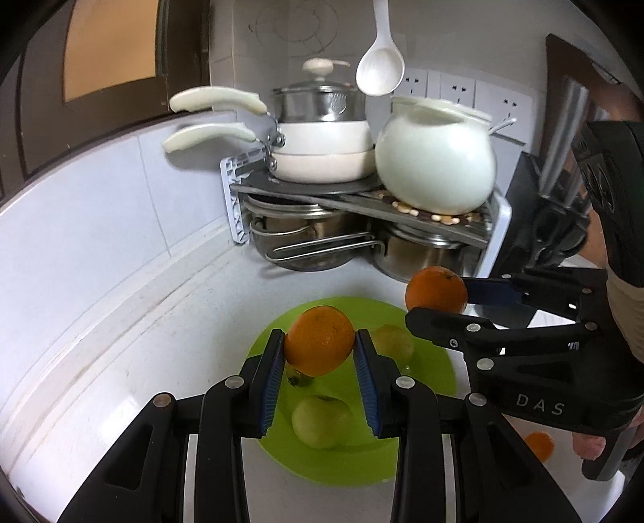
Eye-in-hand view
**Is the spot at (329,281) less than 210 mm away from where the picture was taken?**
no

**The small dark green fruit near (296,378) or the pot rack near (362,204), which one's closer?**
small dark green fruit

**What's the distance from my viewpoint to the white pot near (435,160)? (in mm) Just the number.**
210

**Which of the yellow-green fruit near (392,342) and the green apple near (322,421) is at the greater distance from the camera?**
yellow-green fruit

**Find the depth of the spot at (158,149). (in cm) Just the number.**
25.8

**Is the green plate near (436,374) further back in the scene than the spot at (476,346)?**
yes

